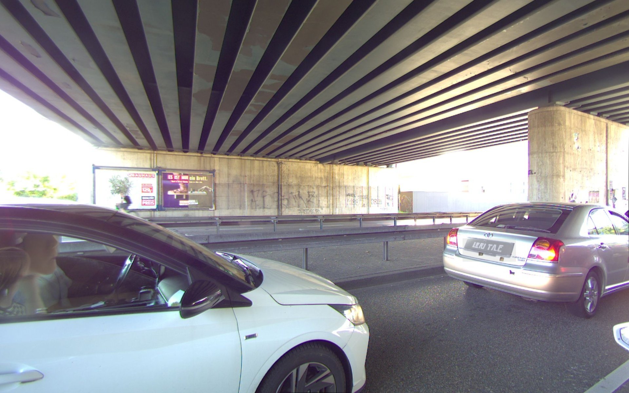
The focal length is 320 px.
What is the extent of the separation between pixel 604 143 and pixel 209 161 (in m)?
23.4

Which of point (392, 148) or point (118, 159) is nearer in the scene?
point (118, 159)

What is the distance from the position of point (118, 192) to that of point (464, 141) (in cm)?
2398

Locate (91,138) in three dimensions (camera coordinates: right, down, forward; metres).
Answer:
(-14.32, -3.72, 20.46)

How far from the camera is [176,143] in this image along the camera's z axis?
22102 millimetres

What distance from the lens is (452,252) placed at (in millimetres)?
4854

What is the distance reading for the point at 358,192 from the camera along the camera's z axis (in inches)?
1260

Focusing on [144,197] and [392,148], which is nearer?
[144,197]

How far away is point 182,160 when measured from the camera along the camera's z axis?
77.9 ft

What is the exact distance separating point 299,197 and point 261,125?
12200mm

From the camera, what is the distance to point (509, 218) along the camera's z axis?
449cm

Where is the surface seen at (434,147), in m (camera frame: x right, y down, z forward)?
(9.28, -3.94, 25.53)

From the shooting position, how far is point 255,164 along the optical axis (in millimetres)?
26535

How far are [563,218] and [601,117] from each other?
13880mm

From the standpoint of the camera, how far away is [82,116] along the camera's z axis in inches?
589

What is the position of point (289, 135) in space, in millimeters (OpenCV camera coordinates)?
(-1674, -3693, 19527)

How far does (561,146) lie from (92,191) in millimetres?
25271

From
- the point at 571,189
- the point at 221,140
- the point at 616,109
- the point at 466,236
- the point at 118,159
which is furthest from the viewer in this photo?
the point at 221,140

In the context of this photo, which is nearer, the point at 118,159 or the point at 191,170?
the point at 118,159

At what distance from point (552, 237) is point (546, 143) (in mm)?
10289

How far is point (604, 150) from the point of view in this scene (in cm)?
1427

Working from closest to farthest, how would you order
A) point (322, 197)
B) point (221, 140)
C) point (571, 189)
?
1. point (571, 189)
2. point (221, 140)
3. point (322, 197)

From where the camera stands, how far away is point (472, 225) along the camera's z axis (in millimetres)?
4769
